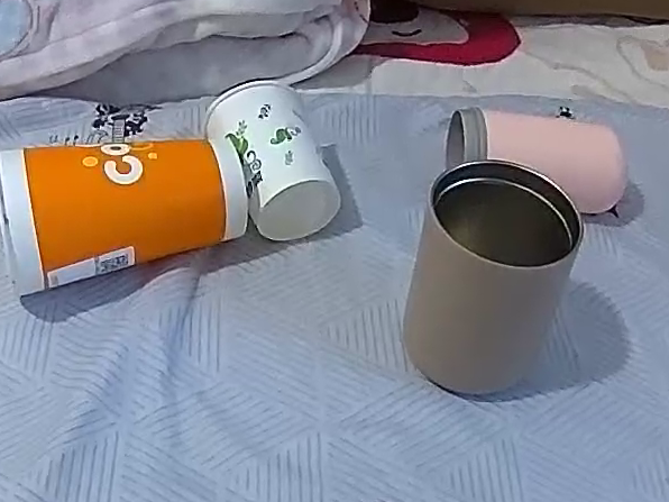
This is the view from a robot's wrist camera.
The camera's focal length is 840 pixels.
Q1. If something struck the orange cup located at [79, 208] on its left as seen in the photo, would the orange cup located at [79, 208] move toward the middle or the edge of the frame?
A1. the middle

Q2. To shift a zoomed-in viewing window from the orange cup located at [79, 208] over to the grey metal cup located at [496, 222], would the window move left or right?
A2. right

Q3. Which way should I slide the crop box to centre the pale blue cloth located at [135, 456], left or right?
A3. left

